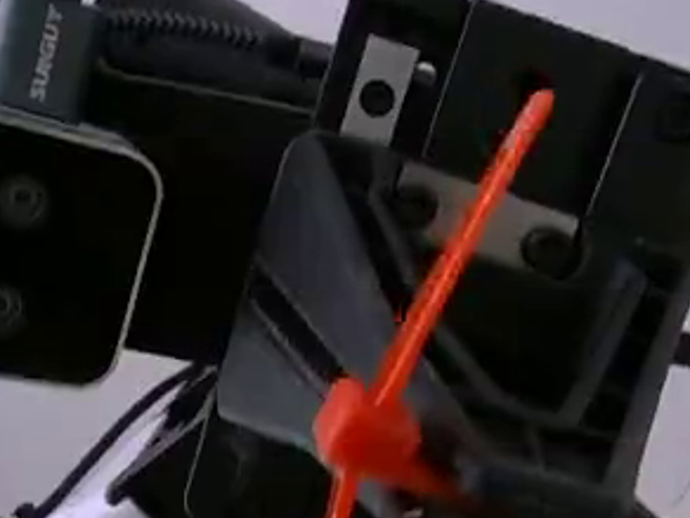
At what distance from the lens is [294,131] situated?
0.569ft

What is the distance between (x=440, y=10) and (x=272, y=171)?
41 mm

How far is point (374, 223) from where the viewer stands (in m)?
0.123

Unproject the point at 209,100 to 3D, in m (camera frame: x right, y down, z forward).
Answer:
(-0.024, -0.028, 0.169)

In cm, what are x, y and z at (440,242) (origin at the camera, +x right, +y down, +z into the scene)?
(1.4, -0.2, 13.5)

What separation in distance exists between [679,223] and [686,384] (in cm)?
76.4

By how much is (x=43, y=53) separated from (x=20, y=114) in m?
0.012

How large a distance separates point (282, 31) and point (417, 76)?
76 mm

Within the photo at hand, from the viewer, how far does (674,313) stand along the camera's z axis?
128mm

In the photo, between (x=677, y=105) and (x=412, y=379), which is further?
(x=677, y=105)

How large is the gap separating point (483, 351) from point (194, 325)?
64 mm

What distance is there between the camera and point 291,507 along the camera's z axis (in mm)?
166

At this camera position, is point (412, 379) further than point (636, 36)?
No

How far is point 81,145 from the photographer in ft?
0.475

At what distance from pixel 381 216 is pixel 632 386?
3.8 centimetres

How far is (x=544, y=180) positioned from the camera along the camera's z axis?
0.492ft

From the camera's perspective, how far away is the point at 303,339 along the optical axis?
12.4 cm

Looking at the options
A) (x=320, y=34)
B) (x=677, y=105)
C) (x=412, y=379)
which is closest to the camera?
(x=412, y=379)

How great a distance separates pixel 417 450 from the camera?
3.28 inches

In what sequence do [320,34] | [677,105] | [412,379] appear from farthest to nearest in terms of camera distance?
[320,34] > [677,105] > [412,379]

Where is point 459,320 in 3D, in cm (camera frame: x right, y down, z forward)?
(1.7, 0.9, 13.4)

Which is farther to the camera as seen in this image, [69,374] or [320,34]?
[320,34]

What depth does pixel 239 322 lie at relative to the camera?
0.148 metres
